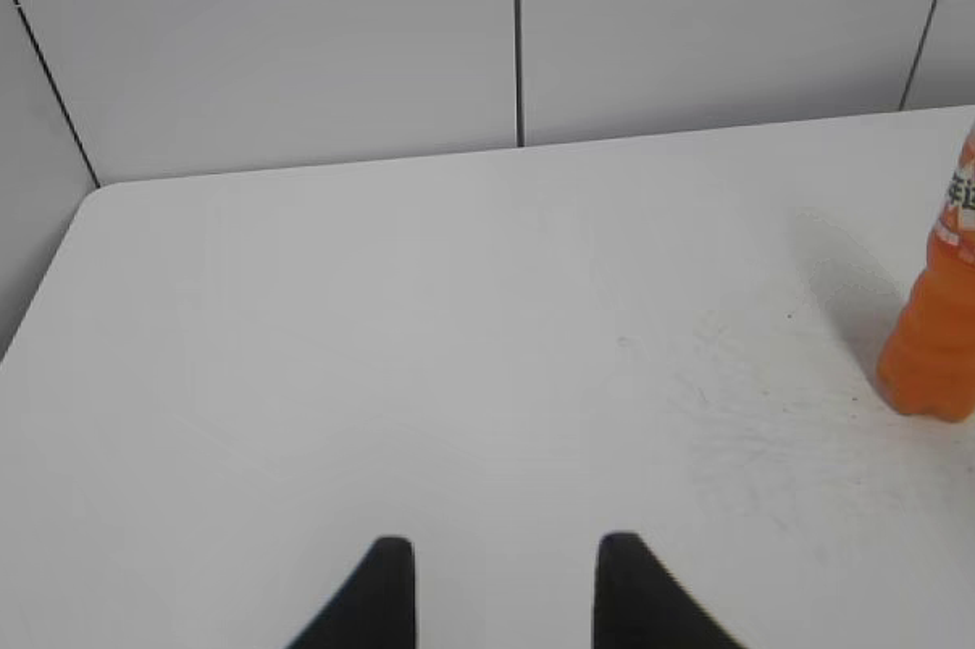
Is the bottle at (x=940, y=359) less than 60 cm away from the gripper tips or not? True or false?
true
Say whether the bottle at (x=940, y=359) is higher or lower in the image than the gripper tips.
higher
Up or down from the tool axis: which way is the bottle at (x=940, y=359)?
down
